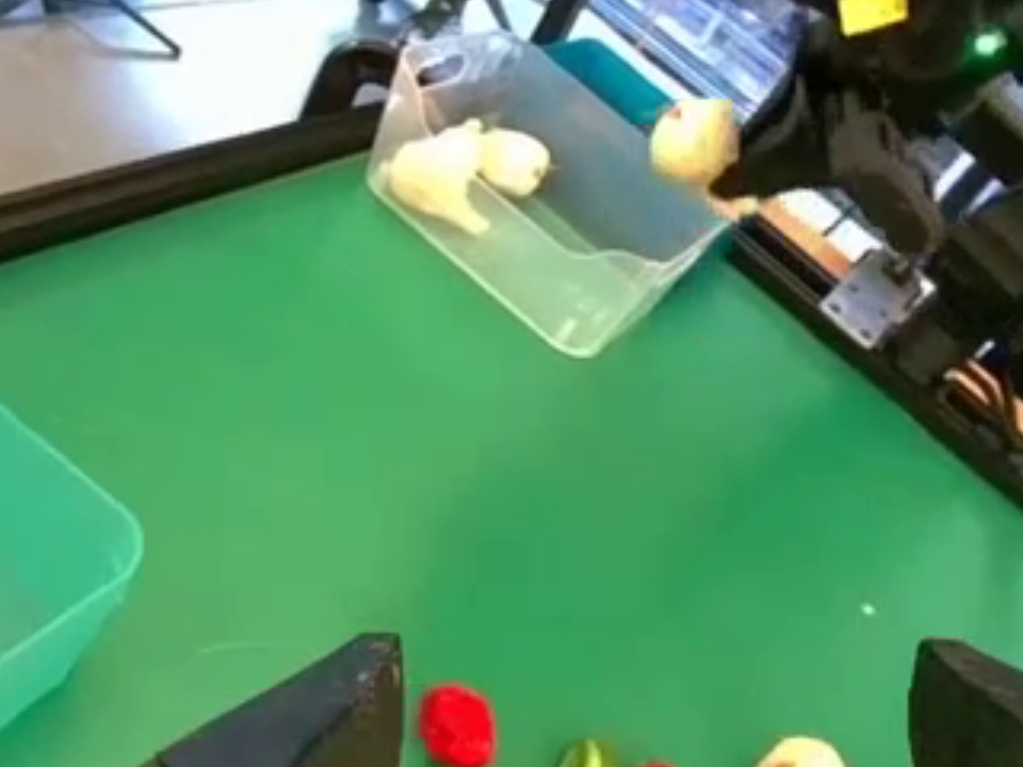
What distance separates the white garlic bulb at (695, 142) from the camera? Answer in centimeters. Its depth is about 49.5 cm.
Hey, how wide's the white garlic bulb at (695, 142)? Answer in centimeters. Maybe 4.2 cm.
